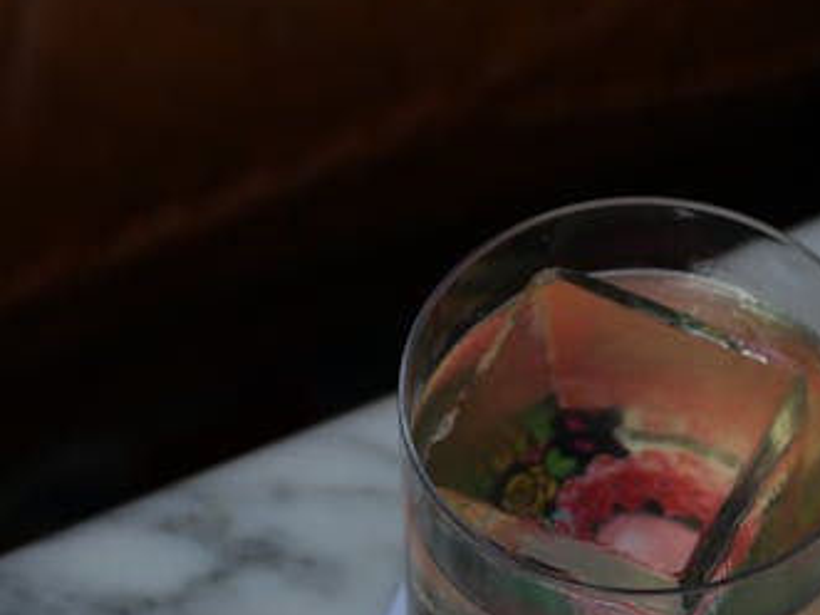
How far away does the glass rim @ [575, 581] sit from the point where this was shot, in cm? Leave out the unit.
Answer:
58.7
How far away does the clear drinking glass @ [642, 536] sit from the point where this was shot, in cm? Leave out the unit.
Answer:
64.3
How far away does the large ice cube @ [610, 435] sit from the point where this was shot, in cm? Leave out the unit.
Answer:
65.4
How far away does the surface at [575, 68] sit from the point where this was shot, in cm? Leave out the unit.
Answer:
86.7
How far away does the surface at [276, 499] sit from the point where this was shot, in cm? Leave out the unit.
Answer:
70.5
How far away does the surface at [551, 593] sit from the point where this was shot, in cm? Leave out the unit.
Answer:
59.2
